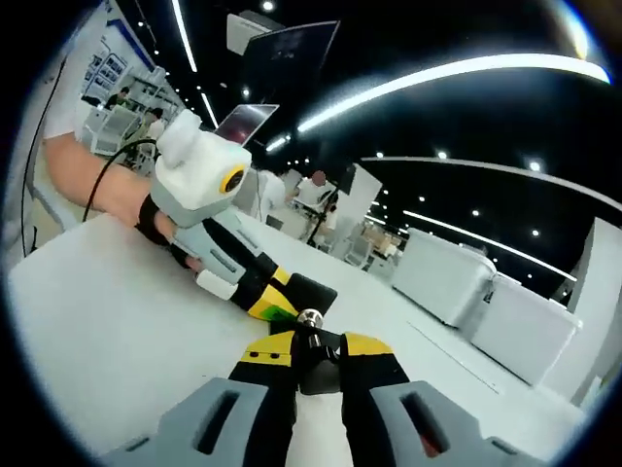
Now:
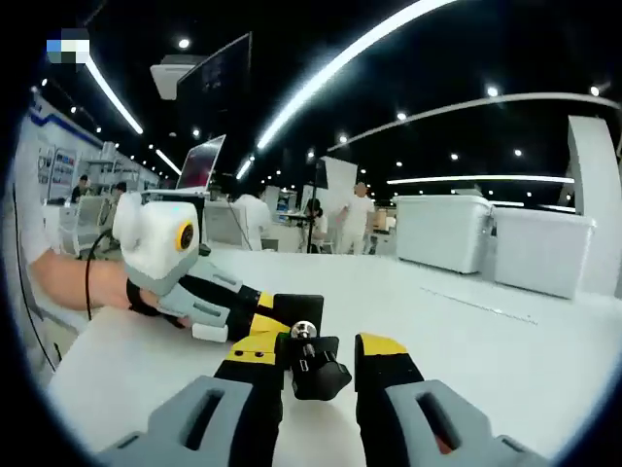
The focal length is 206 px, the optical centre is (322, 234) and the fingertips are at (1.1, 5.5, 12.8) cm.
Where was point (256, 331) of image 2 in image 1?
[265, 302]
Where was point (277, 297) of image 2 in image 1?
[294, 276]
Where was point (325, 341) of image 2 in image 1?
[330, 337]
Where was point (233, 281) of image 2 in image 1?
[255, 244]
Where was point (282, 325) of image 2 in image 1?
[291, 306]
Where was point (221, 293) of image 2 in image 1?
[240, 250]
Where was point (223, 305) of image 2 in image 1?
[239, 262]
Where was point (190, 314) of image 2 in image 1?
[203, 258]
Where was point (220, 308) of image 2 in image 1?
[236, 265]
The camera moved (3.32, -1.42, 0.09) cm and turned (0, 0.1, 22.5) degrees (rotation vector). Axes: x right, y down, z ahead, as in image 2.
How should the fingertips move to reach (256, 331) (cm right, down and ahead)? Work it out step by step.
In image 1: (265, 302)
Lens distortion: too large to triangulate
Depth by eye ≈ 15.3 cm
Right of the camera ≈ -5.5 cm
Down from the camera ≈ 8.1 cm
From the fingertips = (right, down, depth) - fingertips = (-5.5, 8.1, 15.3) - (1.1, 5.5, 12.8) = (-6.6, 2.6, 2.5) cm
Would closing now pinch that exact spot? no
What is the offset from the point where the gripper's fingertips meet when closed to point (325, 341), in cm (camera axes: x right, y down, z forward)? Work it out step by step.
In image 1: (330, 337)
Lens distortion: too large to triangulate
Depth by eye ≈ 14.3 cm
Right of the camera ≈ 0.2 cm
Down from the camera ≈ 8.2 cm
From the fingertips = (right, down, depth) - fingertips = (0.2, 8.2, 14.3) - (1.1, 5.5, 12.8) = (-0.9, 2.7, 1.5) cm
Would closing now pinch that exact spot? no
